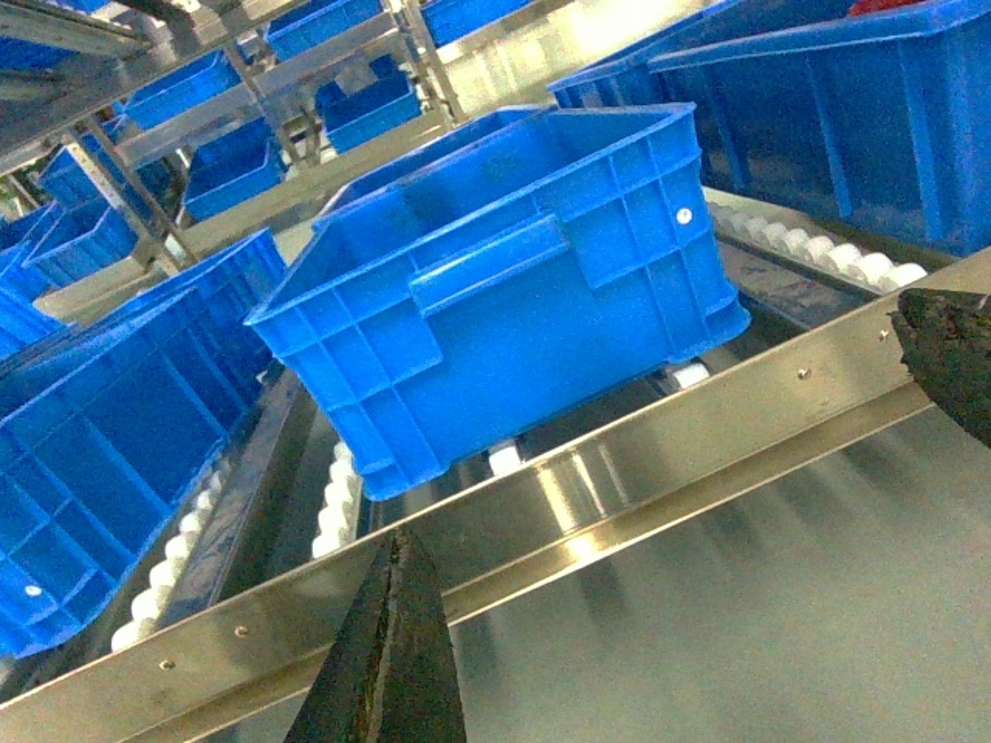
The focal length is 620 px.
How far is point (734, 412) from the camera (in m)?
0.404
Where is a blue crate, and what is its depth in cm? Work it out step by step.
Location: (524, 274)
Edge pixels: (303, 377), (701, 192)
Size in pixels = √((701 - 303)² + (377 - 192)²) = 439 px
Physical size ≈ 29.7 cm
Distance = focal length · physical size / size in pixels = 620 · 29.7 / 439 = 41.9 cm
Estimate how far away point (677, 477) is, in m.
0.417
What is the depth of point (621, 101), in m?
0.850
